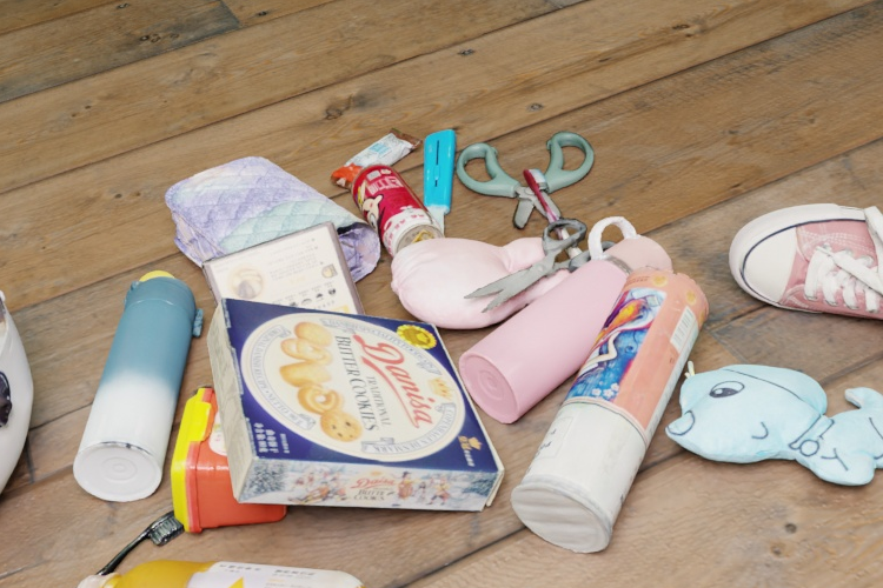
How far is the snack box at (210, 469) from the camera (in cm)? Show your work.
Opposite edges: (196, 390), (278, 521)
Actual span across the view ≈ 11.2 cm
Apparent span = √((278 - 196)² + (521 - 390)²) = 155 px
Focal length ≈ 1080 px
Distance = focal length × actual span / apparent span = 1080 × 11.2 / 155 = 78.0 cm
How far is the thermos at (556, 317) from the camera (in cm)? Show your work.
Opposite edges: (476, 404), (646, 237)
Actual span across the view ≈ 19.1 cm
Apparent span = √((646 - 476)² + (404 - 237)²) = 238 px
Distance = focal length × actual span / apparent span = 1080 × 19.1 / 238 = 86.7 cm
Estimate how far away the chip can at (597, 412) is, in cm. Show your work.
Opposite edges: (666, 272), (549, 543)
Actual span across the view ≈ 21.1 cm
Apparent span = √((666 - 549)² + (543 - 272)²) = 295 px
Distance = focal length × actual span / apparent span = 1080 × 21.1 / 295 = 77.2 cm
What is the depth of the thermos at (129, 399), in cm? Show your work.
Opposite edges: (173, 276), (104, 500)
Actual span across the view ≈ 19.2 cm
Apparent span = √((173 - 104)² + (500 - 276)²) = 234 px
Distance = focal length × actual span / apparent span = 1080 × 19.2 / 234 = 88.6 cm
